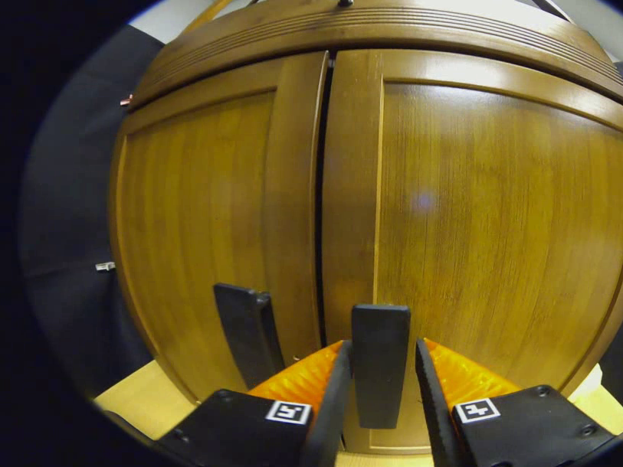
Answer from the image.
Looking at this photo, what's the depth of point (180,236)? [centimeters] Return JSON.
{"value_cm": 18.2}
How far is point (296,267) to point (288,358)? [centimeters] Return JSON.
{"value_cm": 8.9}
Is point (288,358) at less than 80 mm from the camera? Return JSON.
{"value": false}
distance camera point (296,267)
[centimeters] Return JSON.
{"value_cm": 15.0}
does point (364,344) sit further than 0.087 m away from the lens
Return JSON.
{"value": true}
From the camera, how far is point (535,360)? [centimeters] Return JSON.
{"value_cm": 10.7}
